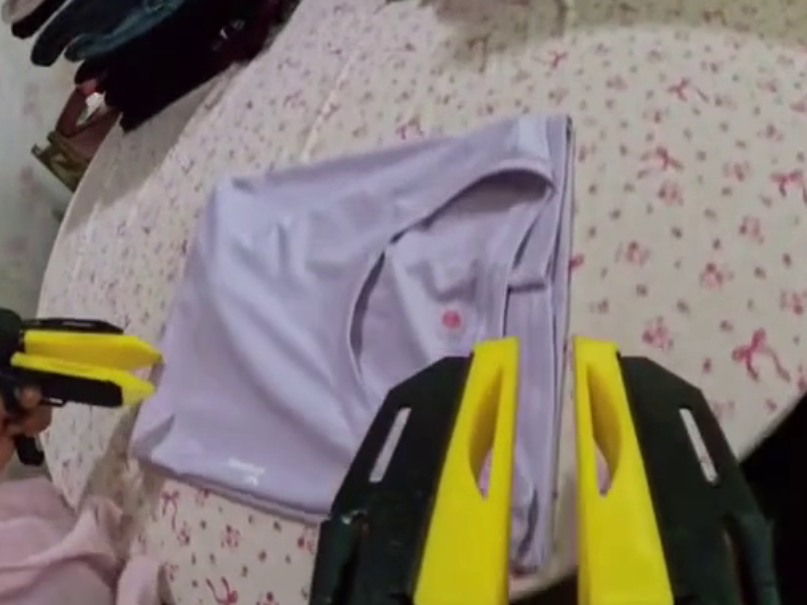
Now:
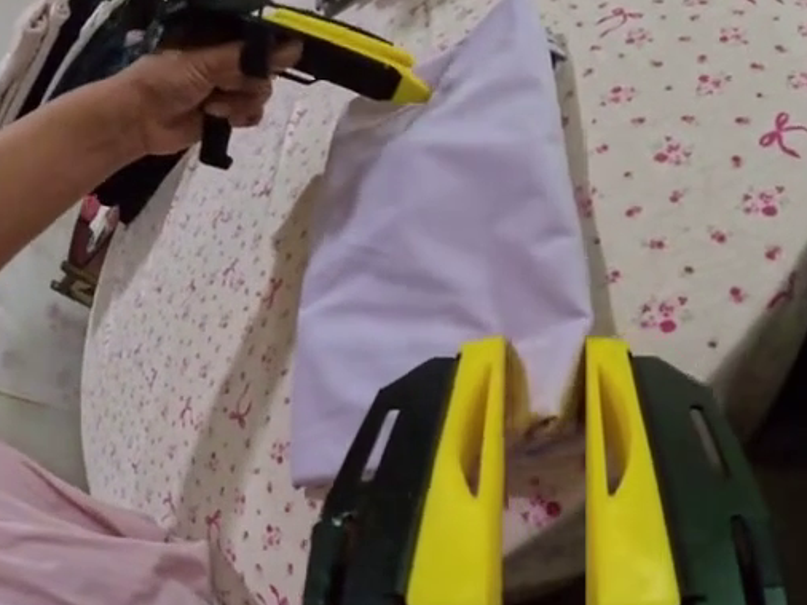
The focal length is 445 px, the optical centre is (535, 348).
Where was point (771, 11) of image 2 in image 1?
[795, 212]
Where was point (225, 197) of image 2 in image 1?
[236, 163]
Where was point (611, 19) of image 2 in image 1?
[653, 159]
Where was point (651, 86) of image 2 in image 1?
[663, 256]
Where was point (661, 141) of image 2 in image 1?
[653, 320]
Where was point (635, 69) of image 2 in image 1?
[656, 230]
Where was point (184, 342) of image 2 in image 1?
[165, 306]
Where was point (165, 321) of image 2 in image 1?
[147, 270]
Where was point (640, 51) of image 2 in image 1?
[667, 211]
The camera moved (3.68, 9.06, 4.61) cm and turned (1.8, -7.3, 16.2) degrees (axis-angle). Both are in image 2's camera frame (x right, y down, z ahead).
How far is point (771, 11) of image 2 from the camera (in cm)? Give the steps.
Match in image 1: (795, 212)
Lens distortion: too large to triangulate
Estimated depth ≈ 25.1 cm
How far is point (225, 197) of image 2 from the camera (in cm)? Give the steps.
Match in image 1: (236, 163)
Lens distortion: too large to triangulate
Estimated depth ≈ 52.4 cm
